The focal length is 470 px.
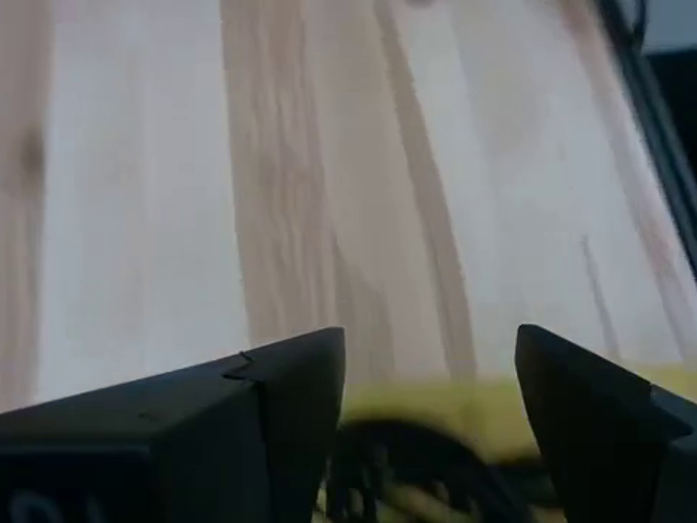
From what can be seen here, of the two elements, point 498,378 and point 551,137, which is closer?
point 498,378

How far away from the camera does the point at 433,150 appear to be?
0.26 m

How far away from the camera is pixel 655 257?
0.806 ft

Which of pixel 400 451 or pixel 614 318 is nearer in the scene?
pixel 400 451

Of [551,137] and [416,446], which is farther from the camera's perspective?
[551,137]

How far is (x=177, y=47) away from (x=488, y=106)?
0.591 ft

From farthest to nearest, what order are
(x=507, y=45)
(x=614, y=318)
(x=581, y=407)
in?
(x=507, y=45) > (x=614, y=318) > (x=581, y=407)

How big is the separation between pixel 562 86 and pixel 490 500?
9.32 inches

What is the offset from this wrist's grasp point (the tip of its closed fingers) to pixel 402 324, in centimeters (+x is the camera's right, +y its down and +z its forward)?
(0.8, 1.1, 12.0)

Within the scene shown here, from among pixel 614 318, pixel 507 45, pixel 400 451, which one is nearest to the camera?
pixel 400 451

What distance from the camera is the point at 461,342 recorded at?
8.94 inches

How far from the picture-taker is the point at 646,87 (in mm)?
280

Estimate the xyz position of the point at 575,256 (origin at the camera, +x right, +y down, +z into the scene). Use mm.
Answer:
(123, -3, 244)

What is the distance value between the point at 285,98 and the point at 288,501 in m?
0.24

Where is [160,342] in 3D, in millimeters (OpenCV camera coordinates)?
(-85, 37, 221)

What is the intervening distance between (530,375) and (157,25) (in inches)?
11.09

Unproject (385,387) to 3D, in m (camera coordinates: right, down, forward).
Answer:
(0.018, 0.059, 0.218)

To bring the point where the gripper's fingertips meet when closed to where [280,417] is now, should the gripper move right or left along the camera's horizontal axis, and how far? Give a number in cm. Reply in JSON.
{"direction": "left", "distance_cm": 2.9}

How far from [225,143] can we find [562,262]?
19.0cm

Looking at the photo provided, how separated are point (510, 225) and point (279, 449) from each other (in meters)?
0.21

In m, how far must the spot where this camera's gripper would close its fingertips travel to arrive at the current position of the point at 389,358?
0.12

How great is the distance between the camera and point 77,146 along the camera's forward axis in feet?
0.82

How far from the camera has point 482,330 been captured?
0.751 ft

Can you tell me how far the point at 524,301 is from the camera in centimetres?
23.5

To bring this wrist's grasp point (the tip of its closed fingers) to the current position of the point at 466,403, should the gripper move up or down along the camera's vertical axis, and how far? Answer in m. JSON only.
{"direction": "down", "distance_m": 0.046}

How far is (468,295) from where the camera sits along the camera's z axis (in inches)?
9.23

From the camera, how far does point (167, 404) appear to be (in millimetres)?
56
